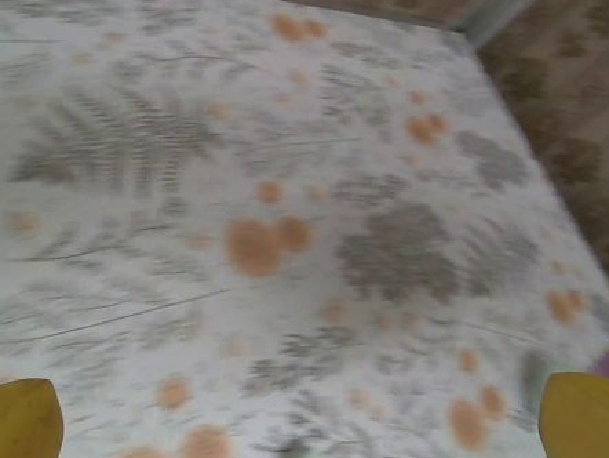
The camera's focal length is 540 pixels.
The point at x=272, y=79 appears at a camera distance of 19.5 inches.
From the lens, the point at x=168, y=22 is about 17.9 inches away.
In this image, the depth of the point at x=47, y=164 is roughly 13.2 inches.
Between the point at x=47, y=258 and the point at x=409, y=290, the more distant from the lens is the point at x=409, y=290.
In this image, the depth of the point at x=72, y=188 is roughly 13.3 inches.
The estimated depth of the point at x=76, y=407 from the camera is 11.2 inches.
